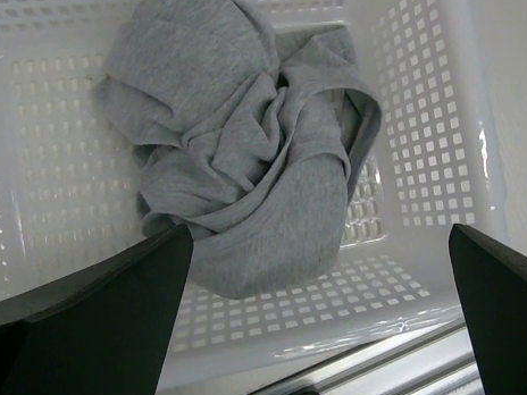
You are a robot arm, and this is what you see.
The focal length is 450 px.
### Which way must the camera pan, right or left, for the white perforated plastic basket @ 458,73 to leave the frame without ever passing the middle?
left

### For someone facing the lens head-on, which arm, right or left, could reach the white perforated plastic basket @ 458,73 without crossing their body?
left

